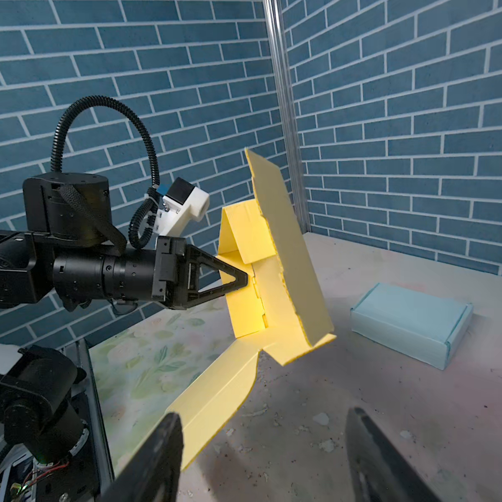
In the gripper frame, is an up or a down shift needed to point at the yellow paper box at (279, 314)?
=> down
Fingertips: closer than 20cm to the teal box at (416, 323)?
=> no
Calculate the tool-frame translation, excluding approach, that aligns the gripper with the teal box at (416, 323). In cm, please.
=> 24.8cm right / 19.0cm down
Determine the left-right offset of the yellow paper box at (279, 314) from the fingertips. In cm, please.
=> 2.5cm right
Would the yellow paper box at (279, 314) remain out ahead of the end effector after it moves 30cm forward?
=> no
